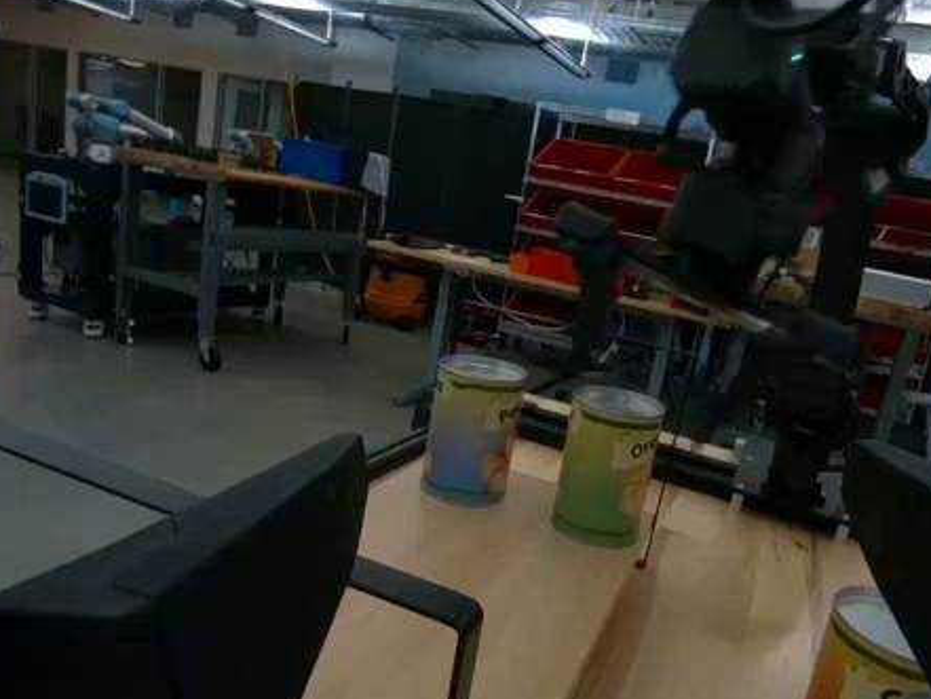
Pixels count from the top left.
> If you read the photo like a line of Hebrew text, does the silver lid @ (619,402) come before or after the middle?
Before.
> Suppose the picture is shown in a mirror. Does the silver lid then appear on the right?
No.
